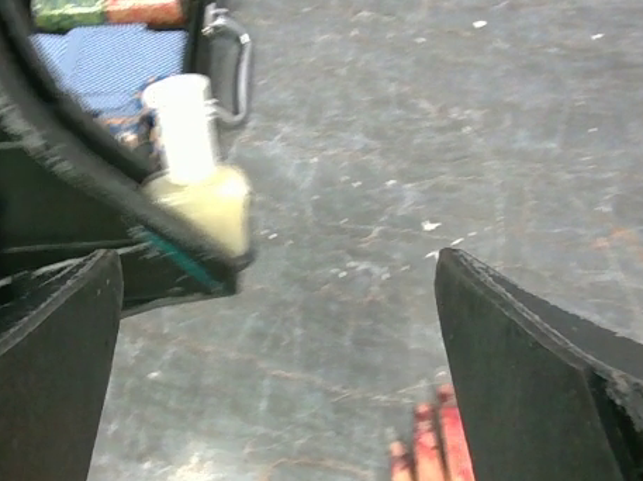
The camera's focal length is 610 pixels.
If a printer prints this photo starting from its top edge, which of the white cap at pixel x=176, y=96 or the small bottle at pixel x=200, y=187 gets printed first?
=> the white cap
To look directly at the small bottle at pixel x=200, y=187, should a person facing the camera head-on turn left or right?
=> right
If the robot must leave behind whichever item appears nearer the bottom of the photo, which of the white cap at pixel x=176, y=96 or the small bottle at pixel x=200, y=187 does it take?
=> the white cap
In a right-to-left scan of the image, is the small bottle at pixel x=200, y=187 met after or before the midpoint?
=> after
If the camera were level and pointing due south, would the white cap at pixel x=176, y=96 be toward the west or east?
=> east
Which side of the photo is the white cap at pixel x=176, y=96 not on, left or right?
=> right
